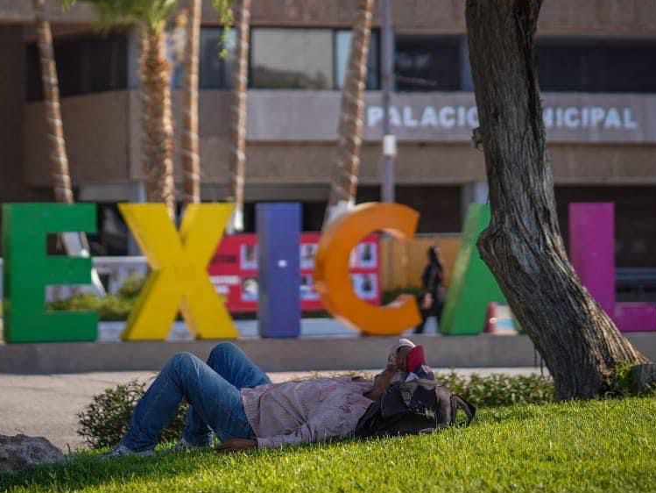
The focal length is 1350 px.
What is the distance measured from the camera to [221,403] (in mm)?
8503

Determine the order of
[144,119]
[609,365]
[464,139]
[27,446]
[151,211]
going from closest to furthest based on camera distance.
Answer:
[27,446] < [609,365] < [151,211] < [144,119] < [464,139]

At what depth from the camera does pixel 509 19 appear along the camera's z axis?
1115 centimetres

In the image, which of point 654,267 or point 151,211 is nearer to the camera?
point 151,211

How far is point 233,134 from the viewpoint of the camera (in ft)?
110

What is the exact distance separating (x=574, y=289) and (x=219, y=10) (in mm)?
4747

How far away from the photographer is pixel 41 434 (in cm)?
1286

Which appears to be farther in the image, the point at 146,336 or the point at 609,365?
the point at 146,336

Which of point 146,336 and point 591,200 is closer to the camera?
point 146,336

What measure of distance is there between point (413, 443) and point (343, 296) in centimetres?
1157

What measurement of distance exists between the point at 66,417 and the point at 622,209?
32.2m

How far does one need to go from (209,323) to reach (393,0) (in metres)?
20.3

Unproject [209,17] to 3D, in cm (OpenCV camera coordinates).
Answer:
(-320, -621, 3630)

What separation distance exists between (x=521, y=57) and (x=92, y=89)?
28.8 metres

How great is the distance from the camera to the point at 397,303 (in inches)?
801

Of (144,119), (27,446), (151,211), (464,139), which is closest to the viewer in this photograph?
(27,446)

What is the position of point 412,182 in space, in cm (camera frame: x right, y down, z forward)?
(241, -183, 3827)

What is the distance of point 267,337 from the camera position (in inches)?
768

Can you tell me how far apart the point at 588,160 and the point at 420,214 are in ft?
18.5

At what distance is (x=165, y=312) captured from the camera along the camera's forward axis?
19.0m

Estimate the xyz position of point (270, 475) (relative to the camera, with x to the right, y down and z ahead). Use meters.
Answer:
(-0.32, 1.27, 7.46)

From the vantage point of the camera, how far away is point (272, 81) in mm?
36914

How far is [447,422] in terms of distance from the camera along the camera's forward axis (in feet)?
28.2
